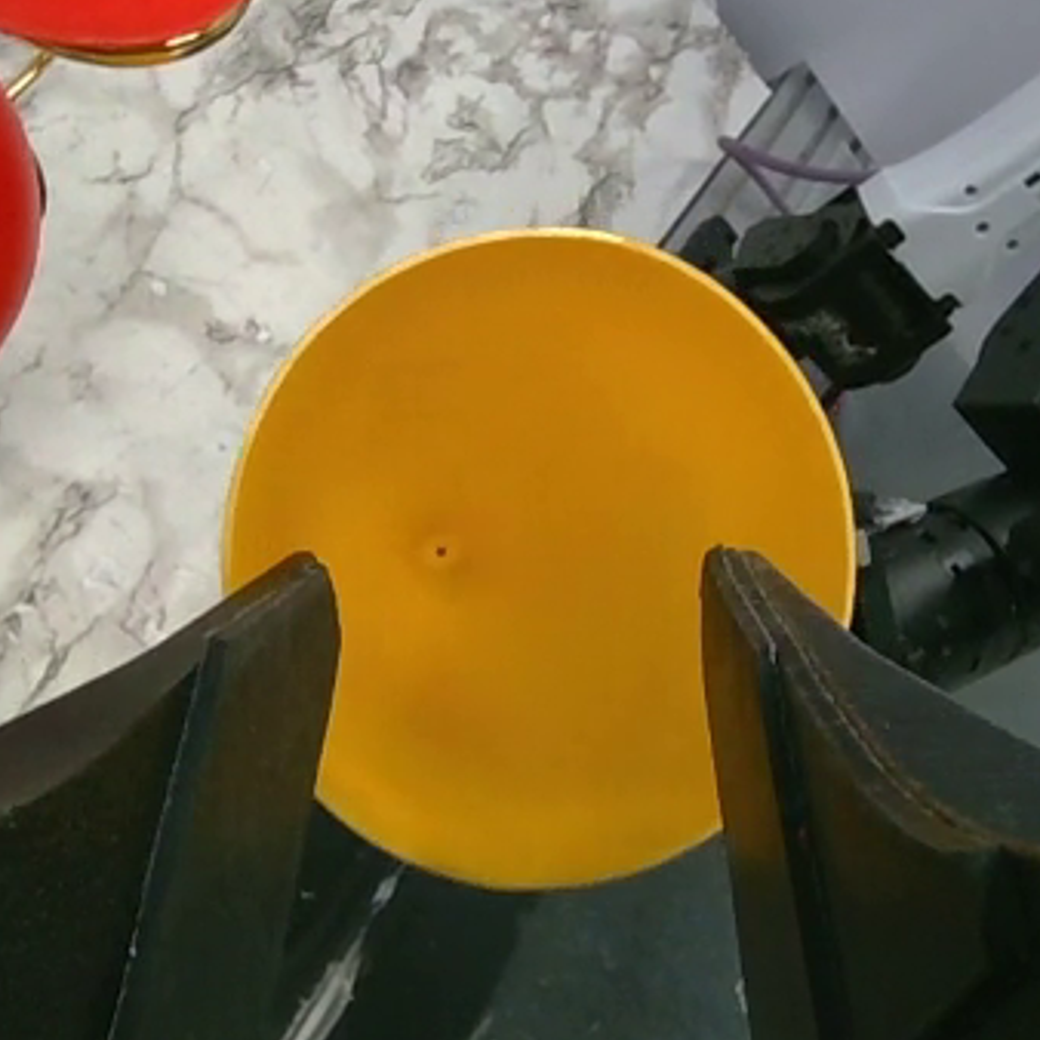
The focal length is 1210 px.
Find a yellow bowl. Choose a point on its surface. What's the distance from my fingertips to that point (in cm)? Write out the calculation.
Where the fingertips would meet: pixel (516, 575), depth ~ 14.9 cm
Yellow bowl: pixel (518, 438), depth ~ 17.4 cm
Ahead = object depth - fingertip depth = 17.4 - 14.9 = 2.5 cm
Right of the fingertips ~ -0.1 cm
Down from the fingertips ~ -1.7 cm
Straight-line distance = sqrt(ahead**2 + right**2 + down**2) = sqrt(2.5**2 + (-0.1)**2 + (-1.7)**2) = 3.0 cm
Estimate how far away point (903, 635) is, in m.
0.335
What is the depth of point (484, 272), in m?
0.159
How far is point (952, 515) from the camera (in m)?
0.368
